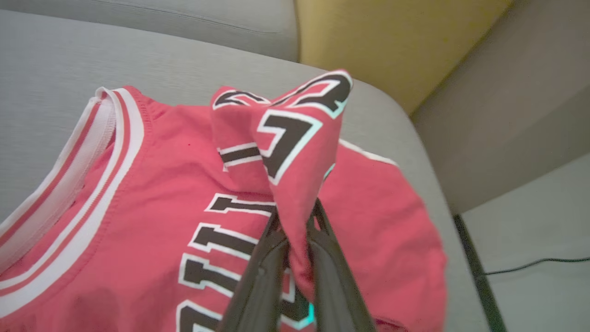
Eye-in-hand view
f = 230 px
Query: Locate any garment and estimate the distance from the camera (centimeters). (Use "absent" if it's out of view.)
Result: (138,207), 17.4 centimetres
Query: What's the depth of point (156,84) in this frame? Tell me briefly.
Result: 24.8 centimetres from the camera.
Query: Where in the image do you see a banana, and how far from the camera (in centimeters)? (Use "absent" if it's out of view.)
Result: absent
